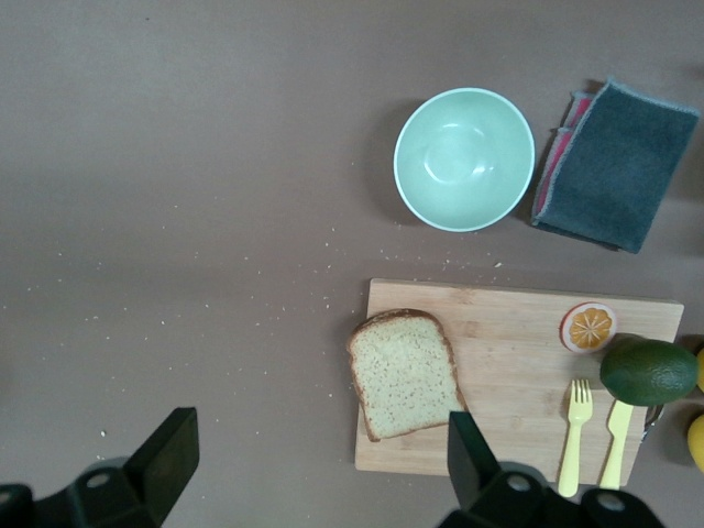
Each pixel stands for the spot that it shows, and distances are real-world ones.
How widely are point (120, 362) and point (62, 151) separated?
23.5cm

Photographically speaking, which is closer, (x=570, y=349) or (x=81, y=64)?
(x=81, y=64)

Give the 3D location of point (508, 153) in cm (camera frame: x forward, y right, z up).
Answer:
(37.7, 13.7, 10.0)

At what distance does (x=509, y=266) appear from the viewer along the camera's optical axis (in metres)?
0.444

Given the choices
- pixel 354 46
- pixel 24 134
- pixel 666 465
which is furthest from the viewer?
pixel 666 465

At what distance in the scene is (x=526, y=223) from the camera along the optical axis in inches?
16.94

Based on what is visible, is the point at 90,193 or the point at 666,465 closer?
the point at 90,193

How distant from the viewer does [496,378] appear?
46.5 centimetres

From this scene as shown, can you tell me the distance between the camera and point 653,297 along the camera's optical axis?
1.477 feet

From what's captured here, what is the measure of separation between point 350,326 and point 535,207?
0.738 ft

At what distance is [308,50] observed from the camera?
38.6 centimetres

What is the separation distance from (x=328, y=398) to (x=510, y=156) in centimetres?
32.5

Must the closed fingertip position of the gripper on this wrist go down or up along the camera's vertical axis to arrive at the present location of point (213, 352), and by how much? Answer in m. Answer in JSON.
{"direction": "down", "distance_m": 0.038}

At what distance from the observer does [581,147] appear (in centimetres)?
39.3

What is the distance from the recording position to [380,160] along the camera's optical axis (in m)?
0.414

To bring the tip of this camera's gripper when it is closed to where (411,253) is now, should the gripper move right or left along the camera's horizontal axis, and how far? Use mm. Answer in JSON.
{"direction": "right", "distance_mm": 70}

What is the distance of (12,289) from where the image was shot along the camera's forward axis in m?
0.459

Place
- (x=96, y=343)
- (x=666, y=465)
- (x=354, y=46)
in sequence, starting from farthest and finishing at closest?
1. (x=666, y=465)
2. (x=96, y=343)
3. (x=354, y=46)

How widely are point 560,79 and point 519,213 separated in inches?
5.04

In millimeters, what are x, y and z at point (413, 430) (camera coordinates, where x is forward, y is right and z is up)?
(465, 64, -180)

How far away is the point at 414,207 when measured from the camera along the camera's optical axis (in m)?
0.376

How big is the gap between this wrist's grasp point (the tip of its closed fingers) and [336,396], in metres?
0.342

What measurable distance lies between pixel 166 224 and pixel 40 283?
0.161 metres

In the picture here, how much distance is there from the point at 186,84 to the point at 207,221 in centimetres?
13.1

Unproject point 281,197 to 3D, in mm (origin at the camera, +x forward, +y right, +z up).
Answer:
(426, -74, 68)

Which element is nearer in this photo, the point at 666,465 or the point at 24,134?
the point at 24,134

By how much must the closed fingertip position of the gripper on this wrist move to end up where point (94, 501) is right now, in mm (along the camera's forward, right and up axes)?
(-66, -50, 5)
